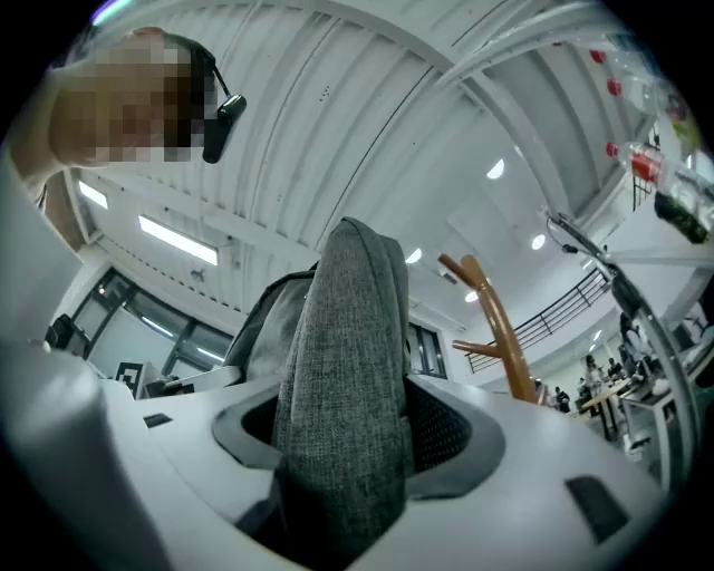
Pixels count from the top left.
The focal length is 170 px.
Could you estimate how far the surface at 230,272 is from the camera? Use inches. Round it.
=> Its depth is about 87 inches.
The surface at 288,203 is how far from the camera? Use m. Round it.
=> The depth is 1.55 meters.
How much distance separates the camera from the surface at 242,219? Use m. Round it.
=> I'd say 1.62 meters.
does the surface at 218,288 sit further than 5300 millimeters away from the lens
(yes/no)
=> no
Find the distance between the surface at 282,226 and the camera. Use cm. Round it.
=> Around 173 centimeters.
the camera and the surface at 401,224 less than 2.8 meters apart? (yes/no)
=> yes
